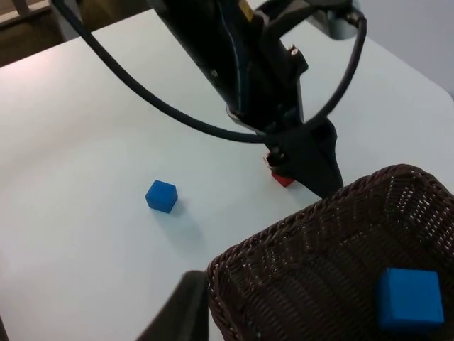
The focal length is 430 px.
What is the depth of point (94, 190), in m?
0.587
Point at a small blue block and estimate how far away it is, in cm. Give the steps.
Location: (162, 195)
Opposite edges: (157, 210), (166, 182)
Size in the image = sqrt((166 - 157)**2 + (210 - 182)**2) = 29 px
Actual size ~ 3.8 cm
Depth = focal length * actual size / size in the image = 430 * 3.8 / 29 = 56.3 cm
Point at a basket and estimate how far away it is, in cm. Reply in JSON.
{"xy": [284, 237], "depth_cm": 47.0}
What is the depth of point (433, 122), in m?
0.646
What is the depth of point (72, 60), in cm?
75.4
